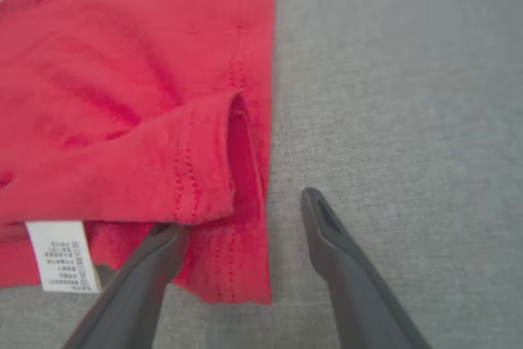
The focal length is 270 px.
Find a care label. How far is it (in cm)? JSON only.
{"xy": [60, 256], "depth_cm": 9.9}
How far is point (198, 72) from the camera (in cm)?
12.8
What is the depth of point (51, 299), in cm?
12.3
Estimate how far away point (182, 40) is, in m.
0.140
